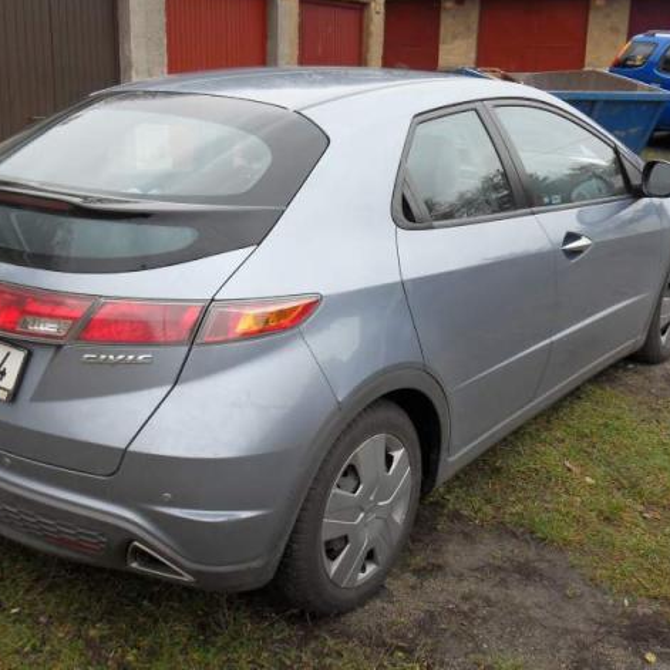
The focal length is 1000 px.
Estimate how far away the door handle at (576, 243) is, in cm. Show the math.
Endpoints: (562, 244), (592, 244)
Real size ≈ 11.0 cm
Size in pixels = 592 − 562 = 30 px
Depth = focal length × real size ÷ size in pixels = 1000 × 11.0 ÷ 30 = 366.7 cm
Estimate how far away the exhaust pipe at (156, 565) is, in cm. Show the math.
Endpoints: (127, 548), (193, 582)
Real size ≈ 18.9 cm
Size in pixels = √((193 − 127)² + (582 − 548)²) = 74 px
Depth = focal length × real size ÷ size in pixels = 1000 × 18.9 ÷ 74 = 255.4 cm
